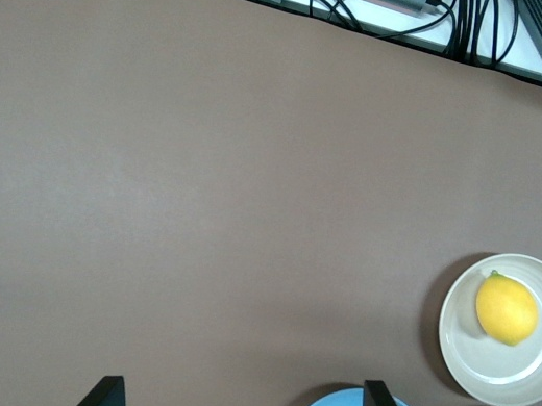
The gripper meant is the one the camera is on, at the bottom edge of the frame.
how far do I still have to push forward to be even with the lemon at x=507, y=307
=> Approximately 30.4 cm
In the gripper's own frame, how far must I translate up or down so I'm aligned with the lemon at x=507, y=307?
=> Down by 3.6 cm
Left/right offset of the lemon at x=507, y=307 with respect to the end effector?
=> Right by 28.8 cm
